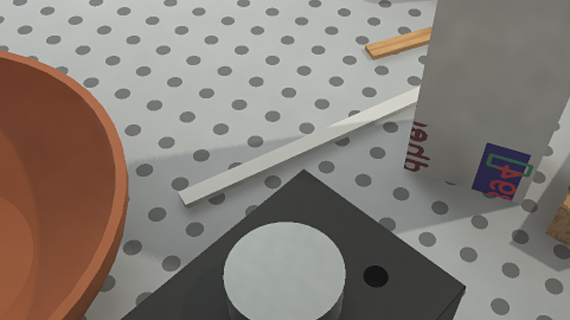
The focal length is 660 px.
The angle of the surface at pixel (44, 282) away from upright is 66°.
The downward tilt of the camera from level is 50°.
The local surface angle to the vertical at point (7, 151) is 60°.
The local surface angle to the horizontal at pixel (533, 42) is 90°.
